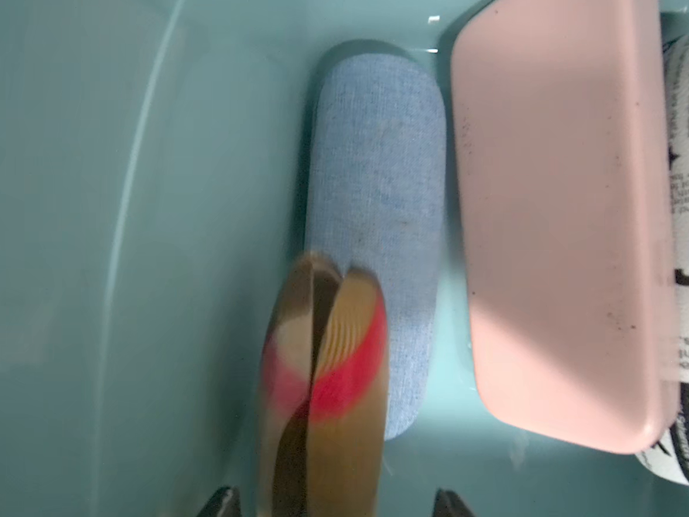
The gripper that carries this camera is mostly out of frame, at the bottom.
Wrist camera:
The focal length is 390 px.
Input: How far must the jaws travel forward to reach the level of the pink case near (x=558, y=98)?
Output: 0.088m
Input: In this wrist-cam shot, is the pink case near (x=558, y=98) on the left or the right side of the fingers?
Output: Right
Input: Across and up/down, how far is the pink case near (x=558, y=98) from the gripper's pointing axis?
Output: Right 0.075m / up 0.080m
